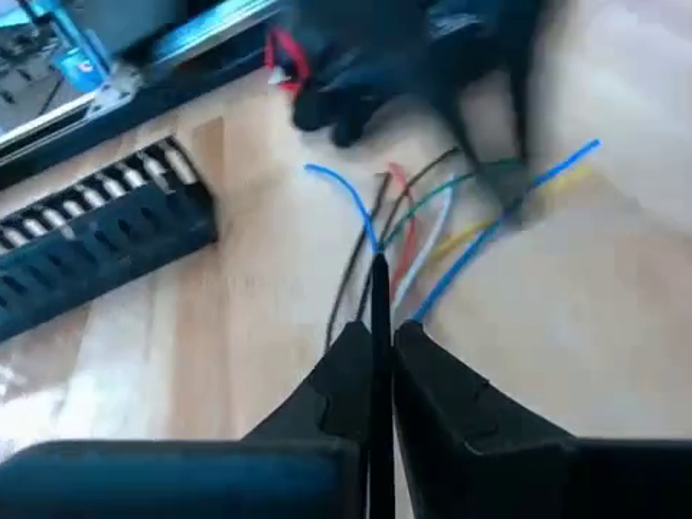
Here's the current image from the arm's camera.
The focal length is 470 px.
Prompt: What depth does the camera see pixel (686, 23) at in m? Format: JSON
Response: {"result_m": 0.252}

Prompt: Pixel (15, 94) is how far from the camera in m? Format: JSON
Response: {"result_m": 3.528}

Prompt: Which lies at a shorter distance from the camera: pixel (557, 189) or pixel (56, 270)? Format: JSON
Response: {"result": "pixel (557, 189)"}

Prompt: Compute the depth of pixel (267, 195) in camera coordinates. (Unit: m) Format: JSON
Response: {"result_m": 0.282}

